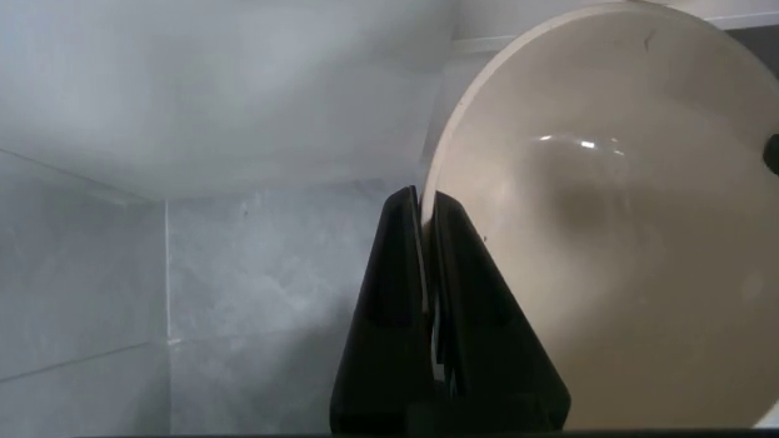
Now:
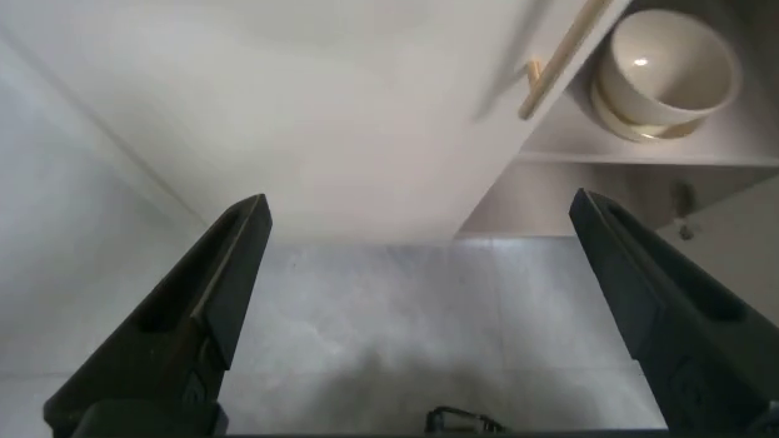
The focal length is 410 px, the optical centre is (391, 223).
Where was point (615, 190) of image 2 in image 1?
hidden
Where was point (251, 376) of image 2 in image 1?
[213, 339]
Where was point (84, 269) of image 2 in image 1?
out of view
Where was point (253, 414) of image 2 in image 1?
[219, 379]
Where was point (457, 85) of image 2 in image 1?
out of view
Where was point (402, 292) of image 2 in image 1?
[373, 231]
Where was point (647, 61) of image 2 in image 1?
out of view
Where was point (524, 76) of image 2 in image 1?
out of view
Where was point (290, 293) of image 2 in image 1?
[245, 245]
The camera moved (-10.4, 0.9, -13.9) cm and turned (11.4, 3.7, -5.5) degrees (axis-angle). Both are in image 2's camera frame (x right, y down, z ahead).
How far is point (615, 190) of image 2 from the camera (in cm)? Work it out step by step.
Same point in image 1: hidden, so can't triangulate
Depth by eye ≈ 79.1 cm
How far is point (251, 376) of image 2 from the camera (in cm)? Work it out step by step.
Same point in image 1: (213, 339)
Lens distortion: small
Corrected for the turn = (213, 339) rotated by (-11.4, -3.7, 5.5) degrees = (149, 418)
Parallax in x = 149 - 251 = -102 px
Pixels from centre = 149 - 391 = -242 px
Depth = (focal length · move right - pixels from centre · move ahead) / parallax = (410 · (-10.4) - (-242) · (-13.9)) / (-102) = (-4264 - 3363.8) / (-102) = -7627.8 / (-102) = 74.8 cm
